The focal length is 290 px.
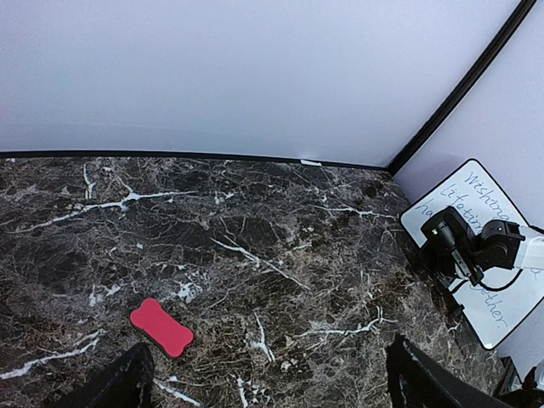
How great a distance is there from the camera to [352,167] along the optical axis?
75.7 centimetres

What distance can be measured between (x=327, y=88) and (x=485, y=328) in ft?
2.134

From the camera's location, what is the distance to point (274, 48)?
42.6cm

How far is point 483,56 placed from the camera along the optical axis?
0.599 m

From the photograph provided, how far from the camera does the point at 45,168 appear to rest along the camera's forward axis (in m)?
0.351

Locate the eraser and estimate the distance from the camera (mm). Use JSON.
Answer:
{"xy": [162, 327], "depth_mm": 288}

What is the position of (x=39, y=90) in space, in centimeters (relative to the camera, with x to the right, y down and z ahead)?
(-32.3, -16.4, 30.9)

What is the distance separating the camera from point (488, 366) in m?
0.493

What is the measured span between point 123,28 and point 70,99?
0.133 m

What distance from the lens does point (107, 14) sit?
0.918 feet

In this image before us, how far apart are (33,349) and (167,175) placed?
324 millimetres

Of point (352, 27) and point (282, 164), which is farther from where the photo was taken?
point (282, 164)

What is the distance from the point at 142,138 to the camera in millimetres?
465

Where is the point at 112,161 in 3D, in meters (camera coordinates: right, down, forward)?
(-0.243, -0.069, 0.419)

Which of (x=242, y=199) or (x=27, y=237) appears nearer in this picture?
(x=27, y=237)

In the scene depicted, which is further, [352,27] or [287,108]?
[287,108]

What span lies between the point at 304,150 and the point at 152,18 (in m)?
0.454

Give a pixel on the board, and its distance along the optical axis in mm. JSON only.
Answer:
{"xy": [463, 198], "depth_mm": 616}

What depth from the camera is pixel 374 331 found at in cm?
43.4
